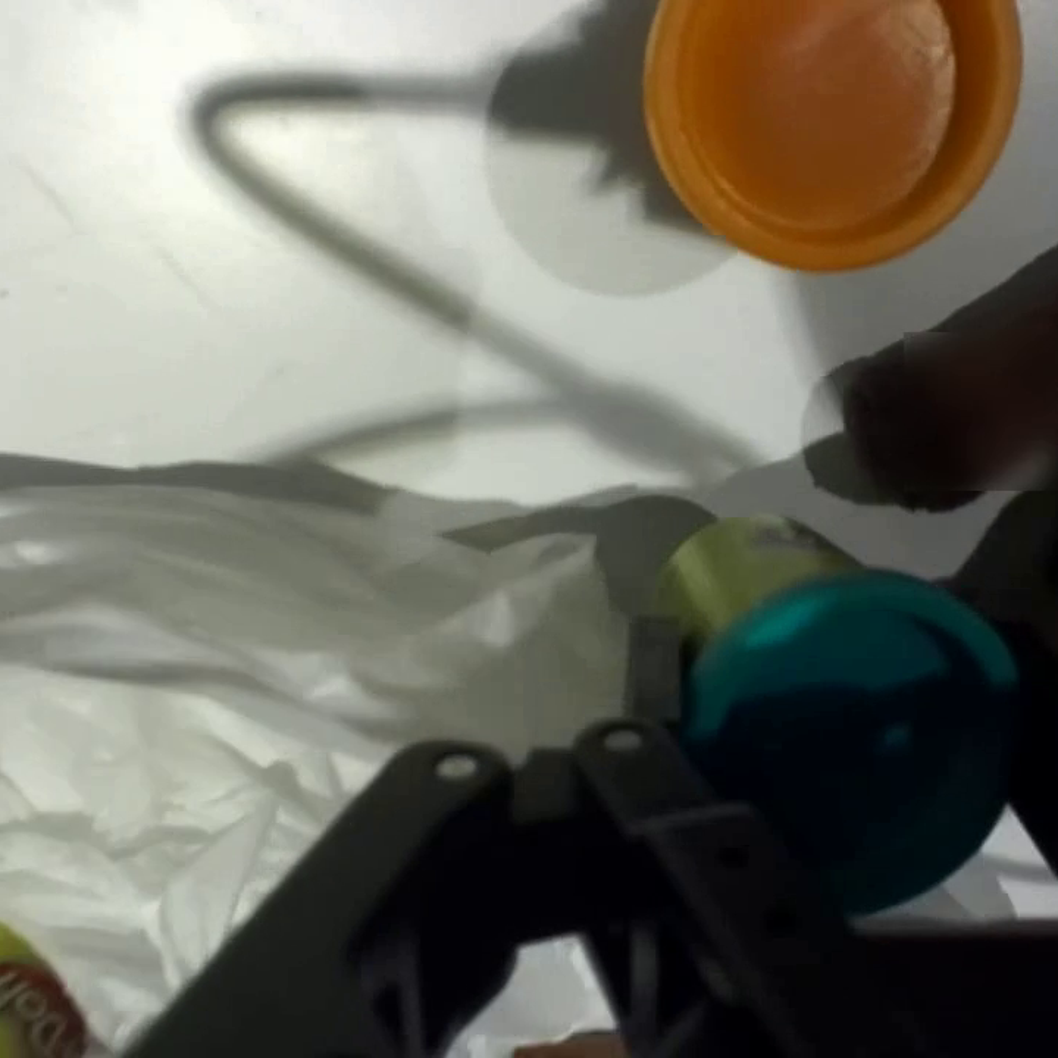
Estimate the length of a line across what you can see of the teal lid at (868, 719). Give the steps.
Actual size ≈ 4.7 cm
Edge pixels: (753, 610), (988, 834)
Apparent size = √((988 - 753)² + (834 - 610)²) = 325 px
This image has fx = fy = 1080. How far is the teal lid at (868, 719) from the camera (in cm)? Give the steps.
Depth = focal length · actual size / apparent size = 1080 · 4.7 / 325 = 15.6 cm
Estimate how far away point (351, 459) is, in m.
0.219
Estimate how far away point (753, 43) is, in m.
0.145
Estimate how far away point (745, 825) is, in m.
0.101
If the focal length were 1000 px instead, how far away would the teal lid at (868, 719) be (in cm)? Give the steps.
Depth = focal length · actual size / apparent size = 1000 · 4.7 / 325 = 14.5 cm
